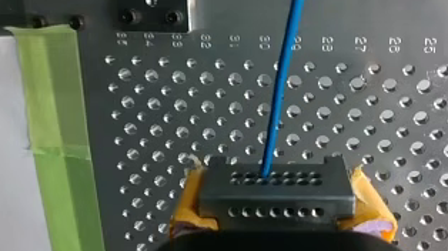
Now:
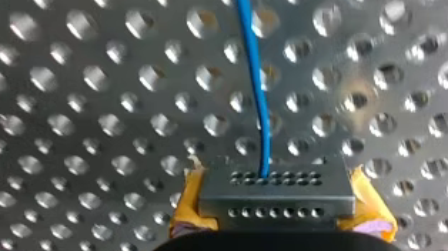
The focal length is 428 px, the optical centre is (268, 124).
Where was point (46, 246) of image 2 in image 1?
out of view
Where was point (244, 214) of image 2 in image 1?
moved
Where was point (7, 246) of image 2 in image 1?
out of view
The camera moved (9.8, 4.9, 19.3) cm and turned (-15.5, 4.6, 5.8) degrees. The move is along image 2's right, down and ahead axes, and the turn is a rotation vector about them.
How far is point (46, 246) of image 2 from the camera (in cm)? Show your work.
Match in image 1: out of view, so can't triangulate
Depth ≈ 21.0 cm
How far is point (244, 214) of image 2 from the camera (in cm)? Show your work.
Match in image 1: it moved, so can't triangulate
Depth ≈ 10.9 cm
